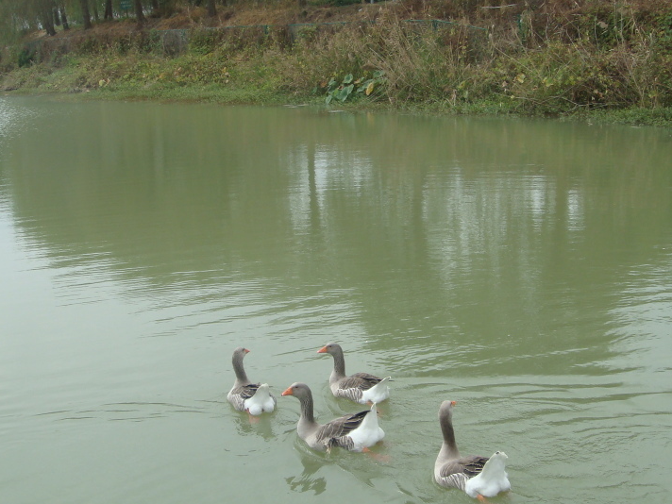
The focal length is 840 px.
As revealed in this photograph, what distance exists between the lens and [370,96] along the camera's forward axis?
26.1 metres

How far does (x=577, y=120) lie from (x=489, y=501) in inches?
656

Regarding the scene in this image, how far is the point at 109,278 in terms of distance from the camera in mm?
9418

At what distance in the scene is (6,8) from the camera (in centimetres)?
4362

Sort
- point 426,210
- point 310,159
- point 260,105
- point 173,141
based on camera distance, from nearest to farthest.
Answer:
point 426,210 → point 310,159 → point 173,141 → point 260,105

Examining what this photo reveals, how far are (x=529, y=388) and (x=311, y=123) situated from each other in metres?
17.4

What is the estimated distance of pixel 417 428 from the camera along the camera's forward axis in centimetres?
586

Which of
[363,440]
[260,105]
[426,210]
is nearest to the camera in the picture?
[363,440]

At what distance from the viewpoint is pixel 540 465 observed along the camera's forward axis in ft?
17.1

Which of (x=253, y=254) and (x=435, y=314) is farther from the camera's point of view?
(x=253, y=254)

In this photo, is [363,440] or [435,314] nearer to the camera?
[363,440]

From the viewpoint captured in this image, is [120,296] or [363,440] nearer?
[363,440]

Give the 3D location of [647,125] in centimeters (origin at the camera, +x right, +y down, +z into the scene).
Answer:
(706, -287, 1885)

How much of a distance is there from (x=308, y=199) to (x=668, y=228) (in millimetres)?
5284

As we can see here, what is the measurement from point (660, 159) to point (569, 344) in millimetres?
9187

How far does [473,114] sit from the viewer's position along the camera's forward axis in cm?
2219

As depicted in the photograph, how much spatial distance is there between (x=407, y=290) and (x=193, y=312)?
2.16 metres

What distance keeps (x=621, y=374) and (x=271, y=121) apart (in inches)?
729

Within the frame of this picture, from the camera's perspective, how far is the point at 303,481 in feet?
17.9

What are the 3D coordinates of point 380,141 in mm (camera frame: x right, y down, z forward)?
(1013, -2499, 18904)

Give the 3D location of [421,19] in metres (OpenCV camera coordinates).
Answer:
(2.89, -7.87, 28.38)

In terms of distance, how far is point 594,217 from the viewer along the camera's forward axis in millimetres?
11110

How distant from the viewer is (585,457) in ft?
17.3
